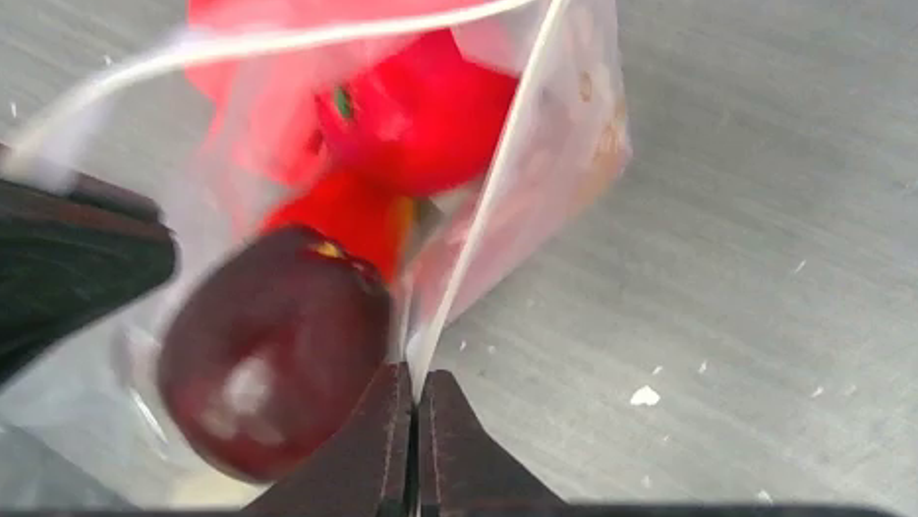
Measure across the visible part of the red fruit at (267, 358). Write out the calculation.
Physical size ≈ 7.3 cm
Opposite edges: (202, 455), (339, 251)
Apparent size = sqrt((339 - 202)^2 + (455 - 251)^2) = 246 px
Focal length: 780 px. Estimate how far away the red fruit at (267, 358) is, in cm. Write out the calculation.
Distance = focal length * physical size / apparent size = 780 * 7.3 / 246 = 23.1 cm
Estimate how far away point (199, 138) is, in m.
0.388
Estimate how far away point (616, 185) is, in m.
0.327
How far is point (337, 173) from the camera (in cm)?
31.4
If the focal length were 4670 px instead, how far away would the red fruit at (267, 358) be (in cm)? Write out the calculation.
Distance = focal length * physical size / apparent size = 4670 * 7.3 / 246 = 138.6 cm
